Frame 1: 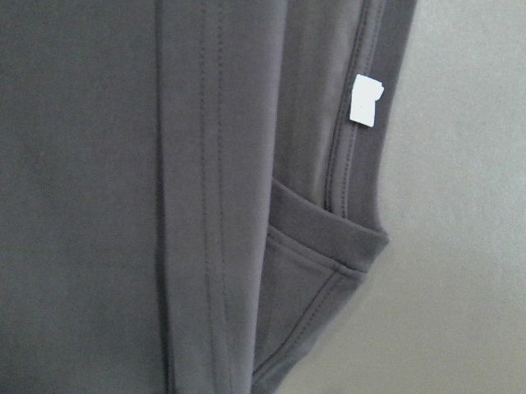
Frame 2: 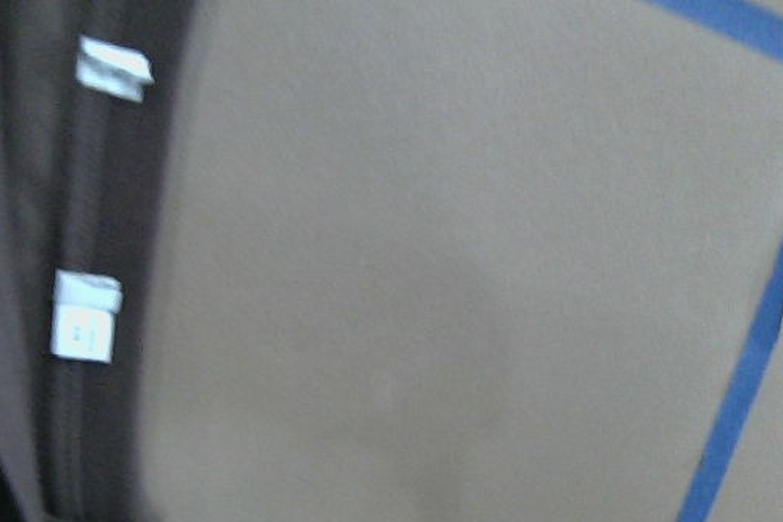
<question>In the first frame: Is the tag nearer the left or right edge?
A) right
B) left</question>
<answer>A</answer>
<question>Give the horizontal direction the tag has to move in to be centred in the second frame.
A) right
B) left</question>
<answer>A</answer>
